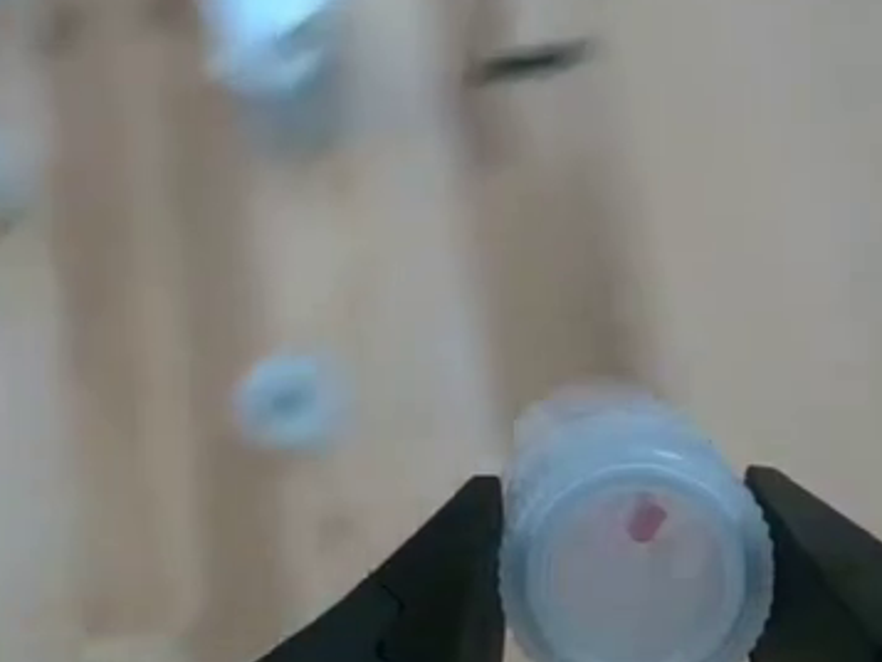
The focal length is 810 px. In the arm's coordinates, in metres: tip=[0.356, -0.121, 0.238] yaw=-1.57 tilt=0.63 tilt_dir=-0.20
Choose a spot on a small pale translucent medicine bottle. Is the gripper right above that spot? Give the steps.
Small pale translucent medicine bottle: pixel (626, 542)
Where the gripper would land: (599, 511)
Gap right in the image ≈ -0.003 m
Gap up in the image ≈ -0.005 m
Image right, in the arm's axes = (cos(yaw), sin(yaw)) = (cos(-1.57), sin(-1.57)) = (0.001, -1.000)
Image up, in the arm's axes = (-sin(yaw), cos(yaw)) = (1.000, 0.001)
Move = gap right × image right + gap up × image up = -0.003 × (0.001, -1.000) + (-0.005) × (1.000, 0.001) = (-0.005, 0.003) m
New position = tip + move = (0.356, -0.121) + (-0.005, 0.003) = (0.351, -0.118) m
Length of the move = √((-0.005)² + 0.003²) = 0.006 m
Lined up (within 0.02 m)? 0.006 < 0.02, so yes
